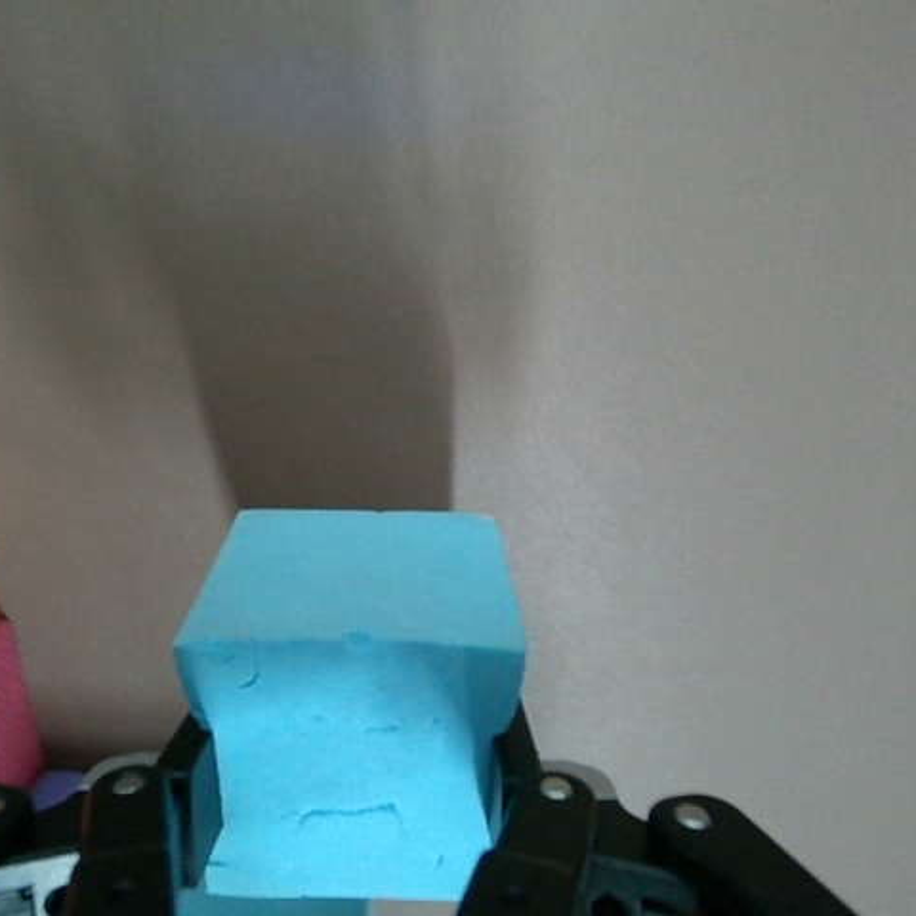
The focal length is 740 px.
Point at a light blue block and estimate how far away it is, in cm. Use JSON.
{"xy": [350, 647], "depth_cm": 12.8}
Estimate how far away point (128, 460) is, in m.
0.224
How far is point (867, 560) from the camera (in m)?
0.230
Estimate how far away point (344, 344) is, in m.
0.210
